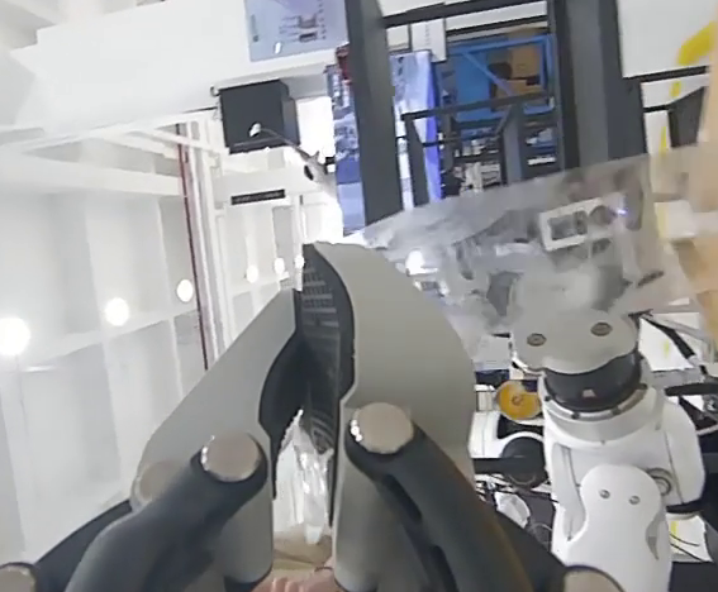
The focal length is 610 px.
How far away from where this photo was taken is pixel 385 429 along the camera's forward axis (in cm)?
8.8

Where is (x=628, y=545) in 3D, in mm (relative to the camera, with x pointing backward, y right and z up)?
(-430, 181, -175)

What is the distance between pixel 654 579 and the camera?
0.446 meters

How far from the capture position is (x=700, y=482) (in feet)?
1.411

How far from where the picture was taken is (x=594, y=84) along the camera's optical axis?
0.876 m

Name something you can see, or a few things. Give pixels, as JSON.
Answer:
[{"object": "tape", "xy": [548, 220]}]

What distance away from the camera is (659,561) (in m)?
0.452

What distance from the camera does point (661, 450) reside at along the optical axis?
418 millimetres

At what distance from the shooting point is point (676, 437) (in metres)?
0.426

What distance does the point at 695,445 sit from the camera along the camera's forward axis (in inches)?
16.60
